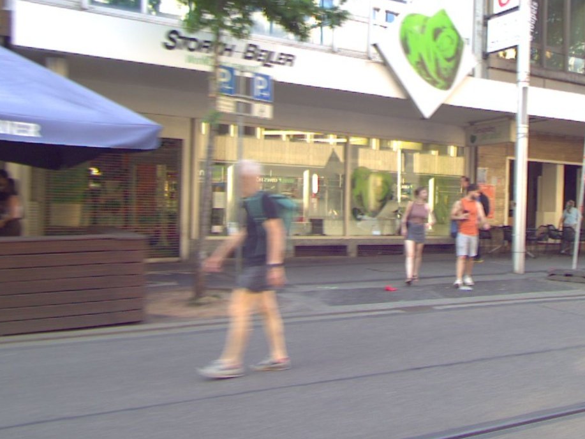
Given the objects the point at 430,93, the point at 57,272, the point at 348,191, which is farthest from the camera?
the point at 348,191

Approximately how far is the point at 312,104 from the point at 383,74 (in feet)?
9.18

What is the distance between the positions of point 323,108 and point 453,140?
3.95 meters

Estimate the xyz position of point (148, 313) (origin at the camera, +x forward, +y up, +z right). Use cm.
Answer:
(760, -106, -167)

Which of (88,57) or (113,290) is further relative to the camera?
(88,57)

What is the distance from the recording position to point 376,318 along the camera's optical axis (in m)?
7.63

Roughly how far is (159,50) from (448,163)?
9.33m

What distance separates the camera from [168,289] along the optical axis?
9379 millimetres

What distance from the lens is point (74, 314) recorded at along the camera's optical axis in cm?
708

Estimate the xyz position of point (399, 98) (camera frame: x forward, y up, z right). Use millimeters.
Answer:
(13239, 2491, 2295)

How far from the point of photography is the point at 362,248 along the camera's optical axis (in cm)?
1506

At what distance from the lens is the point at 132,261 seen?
7.31 meters

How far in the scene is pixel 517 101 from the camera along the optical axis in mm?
12639

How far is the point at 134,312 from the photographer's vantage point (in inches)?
289

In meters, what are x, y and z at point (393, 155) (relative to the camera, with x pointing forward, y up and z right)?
(16.37, 1.63, 2.68)

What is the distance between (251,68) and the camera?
10.1 metres

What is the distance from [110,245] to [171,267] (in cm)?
444

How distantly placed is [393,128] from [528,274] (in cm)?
522

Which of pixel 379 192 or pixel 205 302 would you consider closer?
pixel 205 302

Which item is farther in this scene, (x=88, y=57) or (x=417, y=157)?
(x=417, y=157)

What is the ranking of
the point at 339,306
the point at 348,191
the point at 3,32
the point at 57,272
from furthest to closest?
the point at 348,191
the point at 3,32
the point at 339,306
the point at 57,272

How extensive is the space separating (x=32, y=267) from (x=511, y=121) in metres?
11.1

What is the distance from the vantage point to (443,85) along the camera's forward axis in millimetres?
12186
